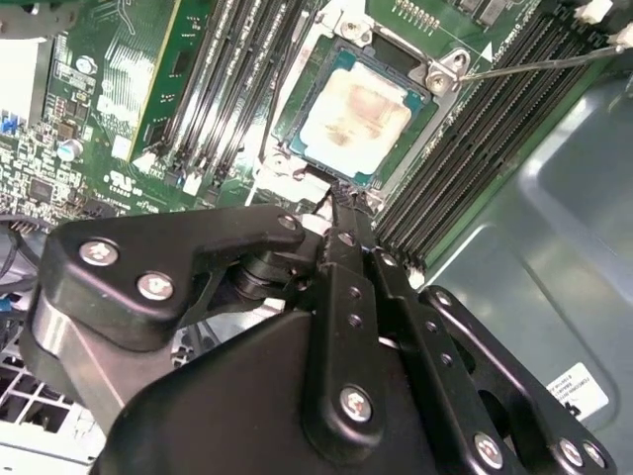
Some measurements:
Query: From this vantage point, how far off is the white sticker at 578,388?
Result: Maybe 137 mm.
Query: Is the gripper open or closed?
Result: Mostly closed, fingertips together
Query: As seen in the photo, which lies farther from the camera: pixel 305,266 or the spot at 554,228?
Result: The spot at 554,228.
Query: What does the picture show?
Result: A black robotic gripper reaches over a green computer motherboard with a processor in its socket and rows of black slots on both sides.
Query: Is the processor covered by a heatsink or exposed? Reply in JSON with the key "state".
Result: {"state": "exposed"}
